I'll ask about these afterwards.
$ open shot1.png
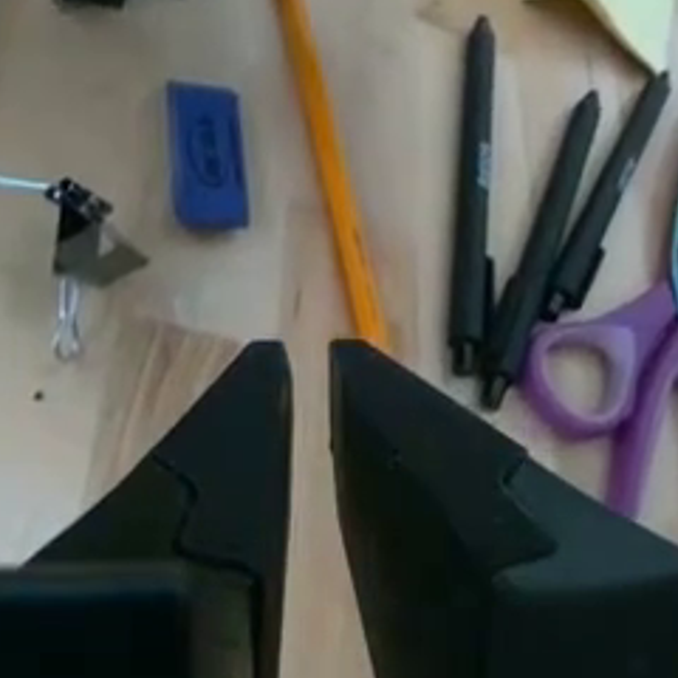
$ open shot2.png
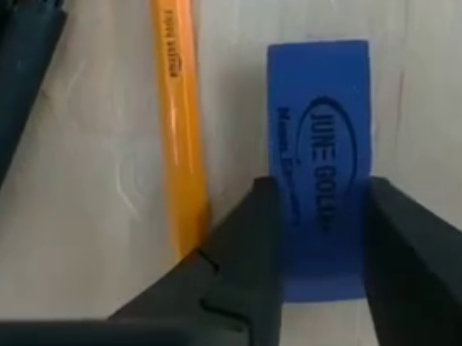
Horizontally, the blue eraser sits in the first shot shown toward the left.
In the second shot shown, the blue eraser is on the right.
